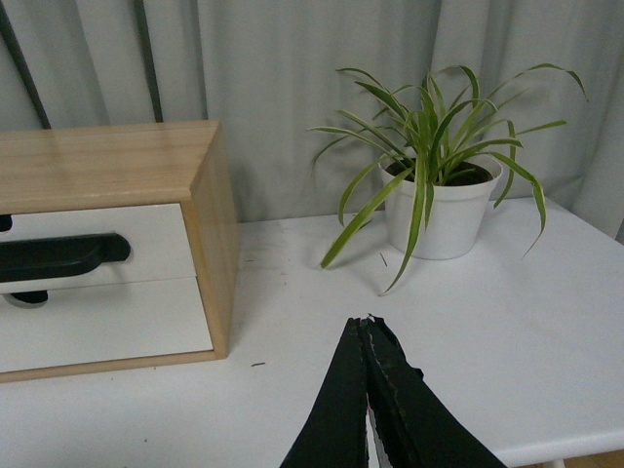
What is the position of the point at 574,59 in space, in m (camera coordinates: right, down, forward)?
(0.413, -0.282, 0.605)

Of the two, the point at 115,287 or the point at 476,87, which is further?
the point at 476,87

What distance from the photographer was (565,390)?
1.276ft

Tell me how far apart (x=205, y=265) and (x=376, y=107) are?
40.8 centimetres

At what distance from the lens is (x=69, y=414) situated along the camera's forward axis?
0.385 m

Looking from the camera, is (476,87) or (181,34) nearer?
(181,34)

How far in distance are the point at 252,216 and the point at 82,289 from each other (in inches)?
14.72

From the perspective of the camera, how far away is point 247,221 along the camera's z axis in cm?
72.1

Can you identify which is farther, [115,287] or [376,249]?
[376,249]

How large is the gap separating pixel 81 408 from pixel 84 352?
0.183 ft

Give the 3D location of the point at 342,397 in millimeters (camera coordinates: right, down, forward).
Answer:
(6, 29, 71)

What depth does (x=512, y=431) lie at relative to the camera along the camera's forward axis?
1.160 feet

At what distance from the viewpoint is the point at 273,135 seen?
2.079 ft

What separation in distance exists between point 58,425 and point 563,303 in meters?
0.596

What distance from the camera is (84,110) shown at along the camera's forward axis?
58.0cm

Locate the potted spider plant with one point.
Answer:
(439,186)

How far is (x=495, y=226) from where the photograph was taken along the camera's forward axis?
2.229ft

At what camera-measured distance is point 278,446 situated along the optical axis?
35.0 centimetres
